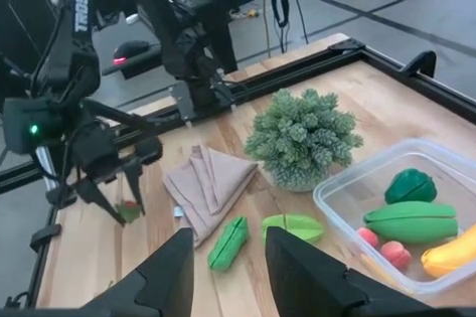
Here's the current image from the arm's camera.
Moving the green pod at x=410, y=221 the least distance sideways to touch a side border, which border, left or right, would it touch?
Right.

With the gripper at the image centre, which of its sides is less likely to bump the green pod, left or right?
Left.

